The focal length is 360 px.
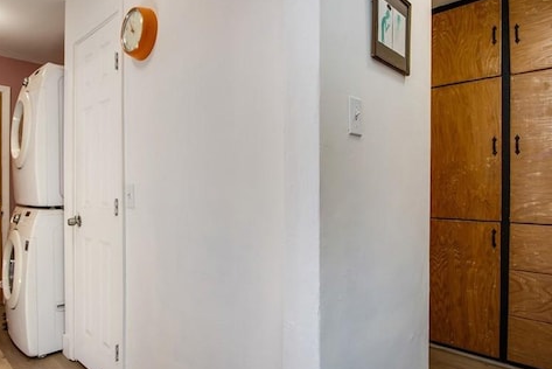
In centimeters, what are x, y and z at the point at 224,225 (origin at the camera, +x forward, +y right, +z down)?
(126, -18, 15)

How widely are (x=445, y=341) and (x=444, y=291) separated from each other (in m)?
0.34

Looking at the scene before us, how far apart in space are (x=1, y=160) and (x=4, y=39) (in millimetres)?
1072

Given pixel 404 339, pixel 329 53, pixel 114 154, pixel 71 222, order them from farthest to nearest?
1. pixel 71 222
2. pixel 114 154
3. pixel 404 339
4. pixel 329 53

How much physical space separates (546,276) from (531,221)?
1.04ft

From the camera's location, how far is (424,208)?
157 cm

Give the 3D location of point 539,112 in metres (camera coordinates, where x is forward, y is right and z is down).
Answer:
(2.11, 1.51, -0.41)

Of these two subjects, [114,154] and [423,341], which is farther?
[114,154]

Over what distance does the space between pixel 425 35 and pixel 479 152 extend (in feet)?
3.58

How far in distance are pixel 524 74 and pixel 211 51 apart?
6.19 feet

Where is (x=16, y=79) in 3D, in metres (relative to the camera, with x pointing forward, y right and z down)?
(3.47, -2.47, -0.99)

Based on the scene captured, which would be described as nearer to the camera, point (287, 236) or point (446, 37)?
point (287, 236)

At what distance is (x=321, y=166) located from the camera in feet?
3.26

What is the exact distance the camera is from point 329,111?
1.02 m

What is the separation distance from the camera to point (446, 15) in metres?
2.47

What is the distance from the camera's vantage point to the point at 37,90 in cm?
238

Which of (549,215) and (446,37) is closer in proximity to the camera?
(549,215)

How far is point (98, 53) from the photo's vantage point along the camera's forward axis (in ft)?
6.74

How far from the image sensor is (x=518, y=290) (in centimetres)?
216

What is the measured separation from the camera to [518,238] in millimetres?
2168

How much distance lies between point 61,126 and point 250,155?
1840mm

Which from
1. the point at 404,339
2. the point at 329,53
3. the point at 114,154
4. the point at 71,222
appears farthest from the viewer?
the point at 71,222

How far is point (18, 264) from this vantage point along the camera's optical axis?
2.33m
